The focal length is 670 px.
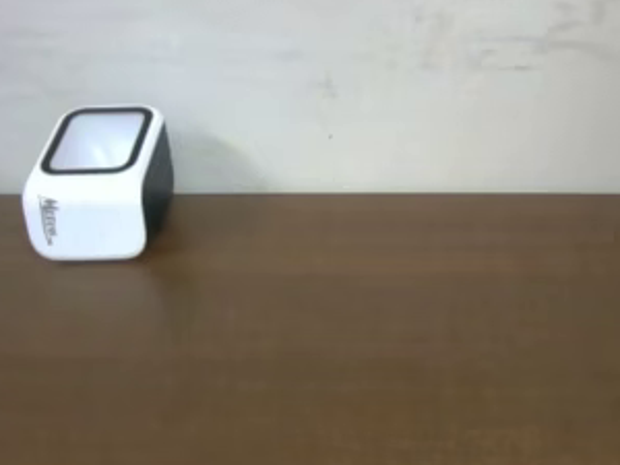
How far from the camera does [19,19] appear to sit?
62.5cm

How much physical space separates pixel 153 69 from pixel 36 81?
11.0cm

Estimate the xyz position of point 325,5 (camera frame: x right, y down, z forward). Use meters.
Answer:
(0.015, -0.189, 0.575)

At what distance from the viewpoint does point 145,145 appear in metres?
0.561

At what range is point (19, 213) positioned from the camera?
2.140ft

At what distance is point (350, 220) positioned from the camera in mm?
587

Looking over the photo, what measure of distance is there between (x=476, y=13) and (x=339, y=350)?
315 mm

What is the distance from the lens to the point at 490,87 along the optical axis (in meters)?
0.580

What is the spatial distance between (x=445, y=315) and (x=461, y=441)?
0.396 feet

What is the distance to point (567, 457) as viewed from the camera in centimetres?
31.5

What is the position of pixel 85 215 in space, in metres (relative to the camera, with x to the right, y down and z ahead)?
(-0.165, -0.011, 0.535)

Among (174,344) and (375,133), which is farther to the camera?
(375,133)

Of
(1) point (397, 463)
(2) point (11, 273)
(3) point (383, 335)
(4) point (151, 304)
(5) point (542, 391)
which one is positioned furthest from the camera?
(2) point (11, 273)

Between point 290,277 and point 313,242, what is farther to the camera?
point 313,242

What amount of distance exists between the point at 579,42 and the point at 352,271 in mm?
277

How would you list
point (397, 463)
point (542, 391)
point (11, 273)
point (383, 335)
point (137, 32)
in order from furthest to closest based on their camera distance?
point (137, 32) > point (11, 273) > point (383, 335) > point (542, 391) > point (397, 463)

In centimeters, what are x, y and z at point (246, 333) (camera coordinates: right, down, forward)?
(-3.9, 6.6, 44.4)

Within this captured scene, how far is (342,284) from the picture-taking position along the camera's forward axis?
0.492 meters

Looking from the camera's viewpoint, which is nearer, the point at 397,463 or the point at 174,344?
the point at 397,463

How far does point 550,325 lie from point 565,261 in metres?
0.090

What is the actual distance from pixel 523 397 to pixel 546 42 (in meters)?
0.331

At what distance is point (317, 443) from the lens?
346 mm

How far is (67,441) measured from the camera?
14.51 inches
